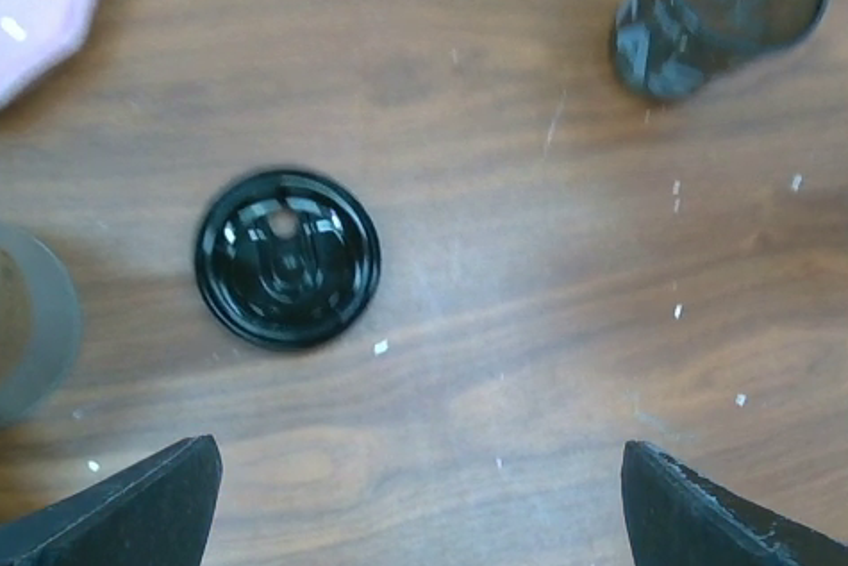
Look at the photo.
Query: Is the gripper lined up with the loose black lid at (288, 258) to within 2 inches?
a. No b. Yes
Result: a
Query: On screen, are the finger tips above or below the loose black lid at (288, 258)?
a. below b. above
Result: a
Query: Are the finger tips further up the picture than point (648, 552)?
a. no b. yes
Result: b
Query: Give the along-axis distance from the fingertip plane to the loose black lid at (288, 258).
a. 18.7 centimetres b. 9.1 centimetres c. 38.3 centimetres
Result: a
